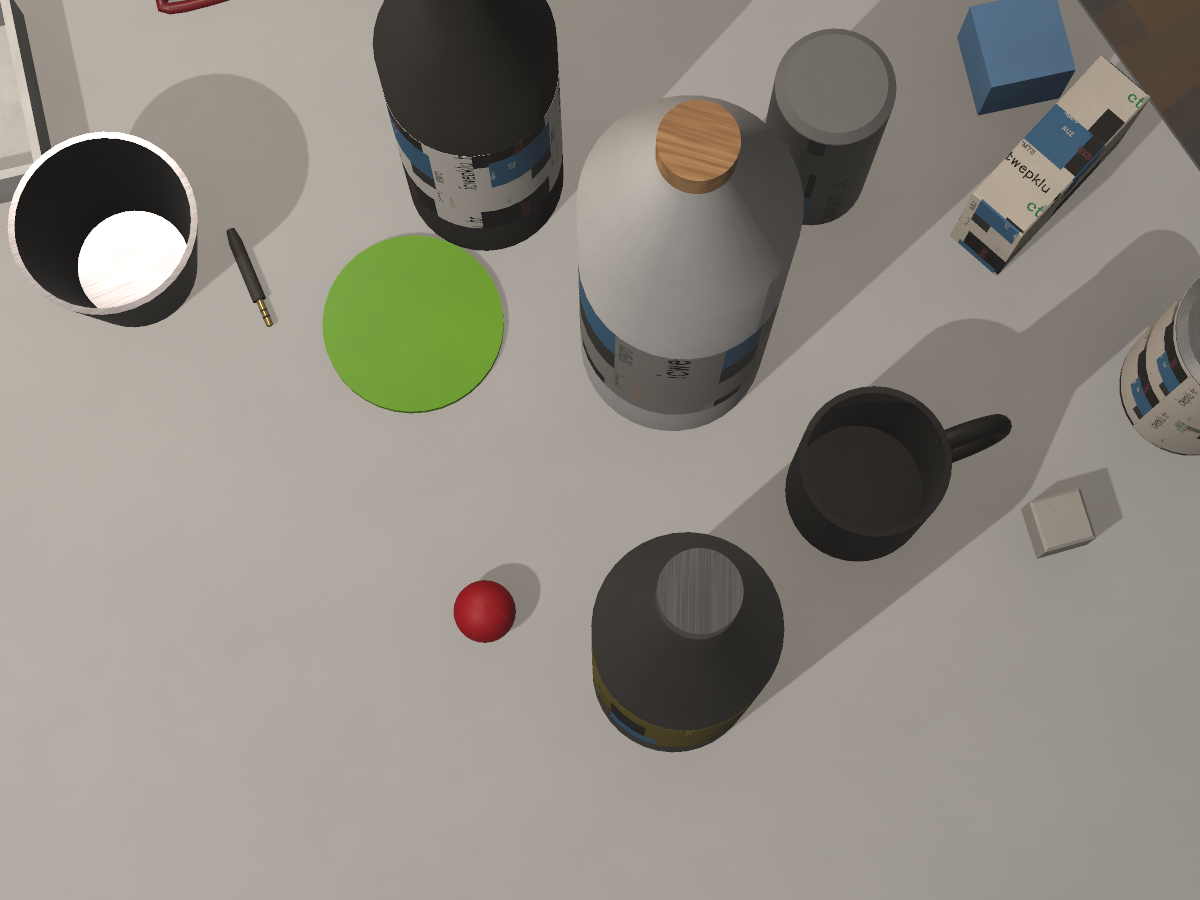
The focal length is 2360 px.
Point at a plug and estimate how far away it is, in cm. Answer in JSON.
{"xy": [248, 273], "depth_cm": 114.0}
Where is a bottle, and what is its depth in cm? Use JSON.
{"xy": [683, 257], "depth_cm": 88.0}
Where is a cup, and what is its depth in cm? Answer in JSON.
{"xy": [107, 229], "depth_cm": 114.7}
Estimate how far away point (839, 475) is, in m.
1.125
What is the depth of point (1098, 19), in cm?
214.7
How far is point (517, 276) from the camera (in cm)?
114.7
